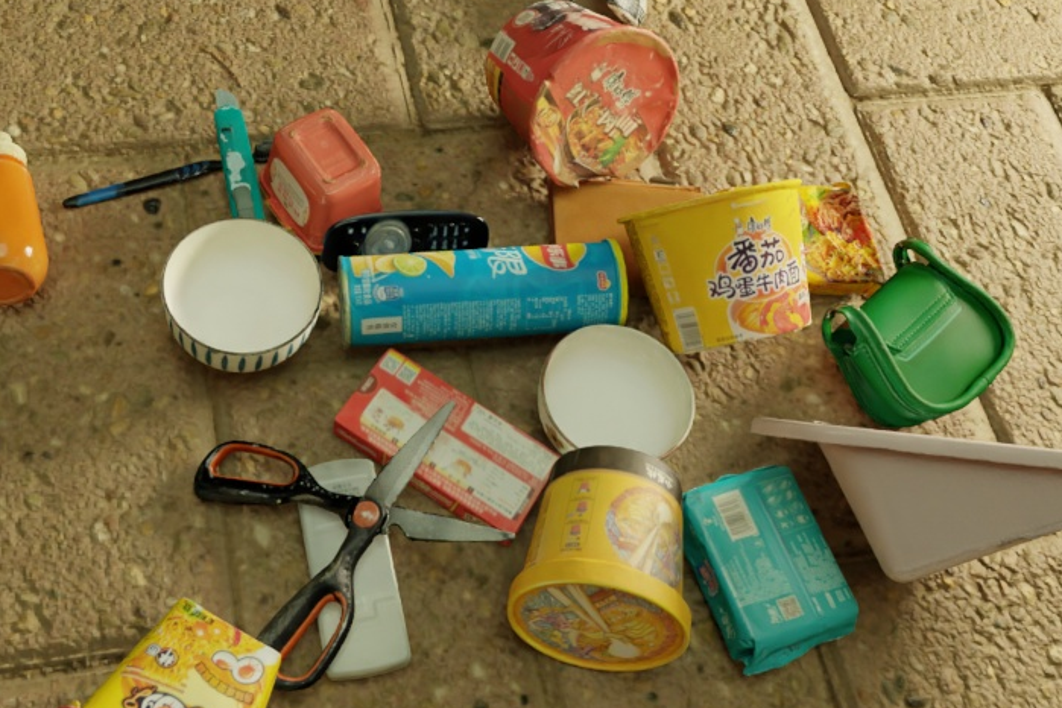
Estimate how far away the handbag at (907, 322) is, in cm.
107.2
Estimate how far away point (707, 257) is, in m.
0.984
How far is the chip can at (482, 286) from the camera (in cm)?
104.5
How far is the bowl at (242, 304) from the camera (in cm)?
102.4
